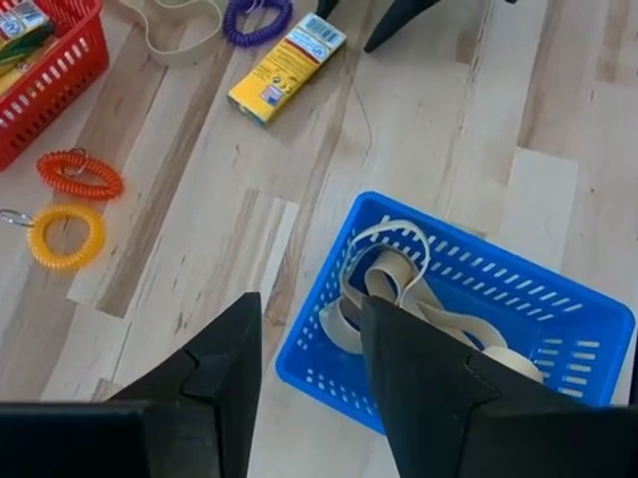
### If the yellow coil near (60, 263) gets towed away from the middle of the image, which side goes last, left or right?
Right.

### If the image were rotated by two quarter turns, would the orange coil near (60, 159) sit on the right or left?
Right.

